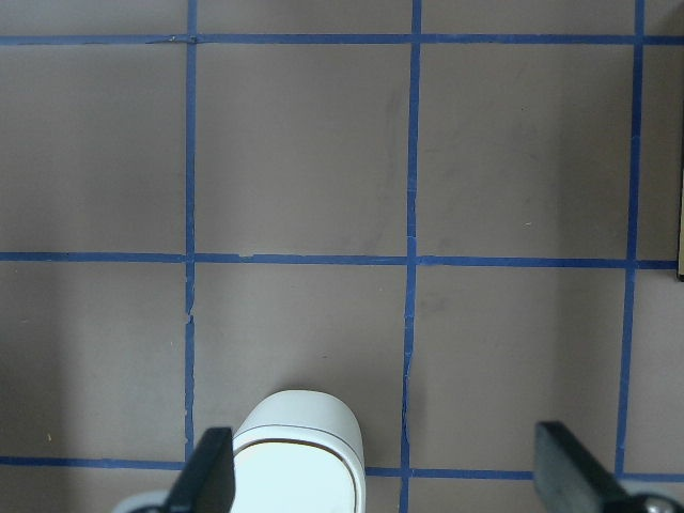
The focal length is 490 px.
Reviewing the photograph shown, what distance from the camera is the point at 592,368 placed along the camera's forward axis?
1.770 ft

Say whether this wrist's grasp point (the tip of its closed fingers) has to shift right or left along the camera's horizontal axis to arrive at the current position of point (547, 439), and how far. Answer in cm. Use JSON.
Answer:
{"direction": "right", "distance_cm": 4.4}

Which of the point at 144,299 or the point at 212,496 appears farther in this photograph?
the point at 144,299

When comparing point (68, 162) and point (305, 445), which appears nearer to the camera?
point (305, 445)

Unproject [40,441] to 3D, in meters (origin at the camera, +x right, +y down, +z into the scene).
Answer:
(-0.355, 0.218, 0.565)

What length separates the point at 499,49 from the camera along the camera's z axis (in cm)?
52.0

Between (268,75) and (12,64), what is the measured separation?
0.281 metres

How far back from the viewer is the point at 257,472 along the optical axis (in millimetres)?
418

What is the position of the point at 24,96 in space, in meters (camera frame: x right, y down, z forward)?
(-0.354, -0.171, 0.535)

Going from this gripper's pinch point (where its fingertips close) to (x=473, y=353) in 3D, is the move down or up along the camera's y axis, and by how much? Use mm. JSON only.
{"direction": "down", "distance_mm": 50}

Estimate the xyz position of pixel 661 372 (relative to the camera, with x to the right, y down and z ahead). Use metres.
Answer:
(0.341, 0.130, 0.537)

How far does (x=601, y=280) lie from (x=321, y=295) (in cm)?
30.4

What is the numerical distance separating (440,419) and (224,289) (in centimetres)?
28.0

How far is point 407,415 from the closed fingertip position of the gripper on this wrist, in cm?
41.2

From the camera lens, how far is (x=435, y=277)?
0.538 metres

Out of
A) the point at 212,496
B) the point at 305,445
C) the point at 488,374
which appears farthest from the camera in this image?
the point at 488,374

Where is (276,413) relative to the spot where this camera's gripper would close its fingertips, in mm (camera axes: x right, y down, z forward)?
(-79, 92, 310)

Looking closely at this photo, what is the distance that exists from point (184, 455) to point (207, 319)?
0.526 ft

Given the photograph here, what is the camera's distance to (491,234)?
1.749ft

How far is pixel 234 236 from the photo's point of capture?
21.30 inches

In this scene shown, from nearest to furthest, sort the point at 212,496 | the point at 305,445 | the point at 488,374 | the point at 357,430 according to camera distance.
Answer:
1. the point at 212,496
2. the point at 305,445
3. the point at 357,430
4. the point at 488,374

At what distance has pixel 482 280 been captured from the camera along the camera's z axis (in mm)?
537

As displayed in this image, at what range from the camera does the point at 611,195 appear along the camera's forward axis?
0.526 metres

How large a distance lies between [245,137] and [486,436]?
0.423m

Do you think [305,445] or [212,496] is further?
[305,445]

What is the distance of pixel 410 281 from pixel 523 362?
0.152 meters

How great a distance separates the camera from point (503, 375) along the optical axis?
543 mm
